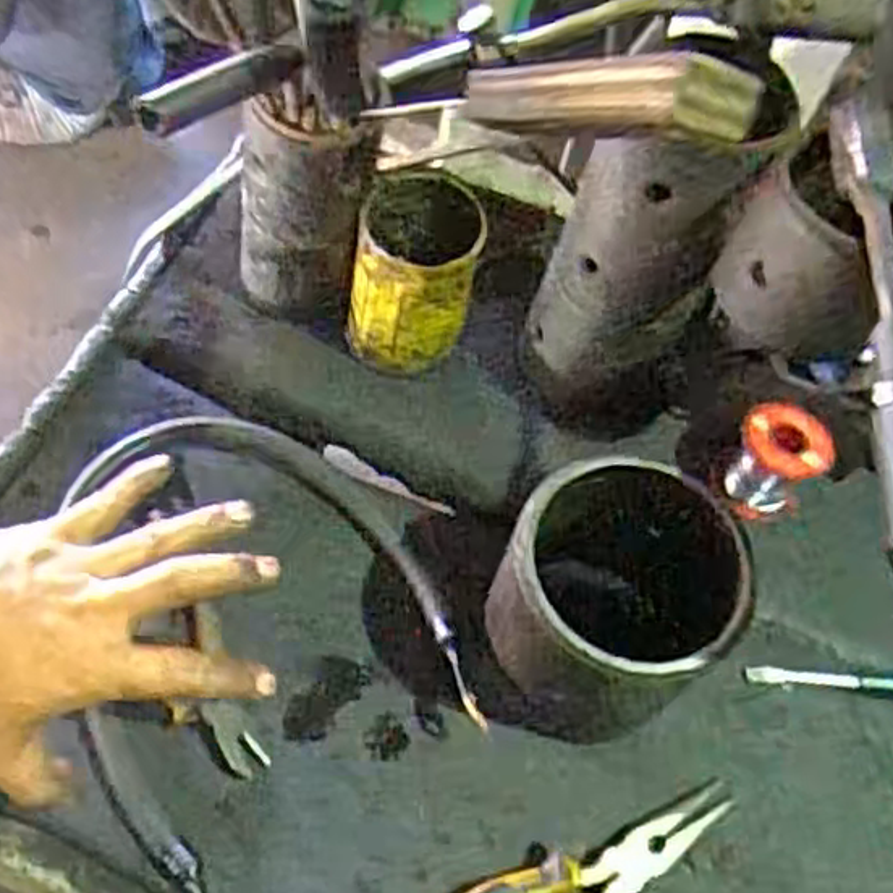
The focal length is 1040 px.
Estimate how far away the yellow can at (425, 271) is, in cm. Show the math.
Edges: (431, 169), (402, 372)
Real size ≈ 13.2 cm
Size in pixels = √((431 - 402)² + (372 - 169)²) = 205 px
Distance from the camera = focal length × real size / size in pixels = 1040 × 13.2 / 205 = 67.0 cm
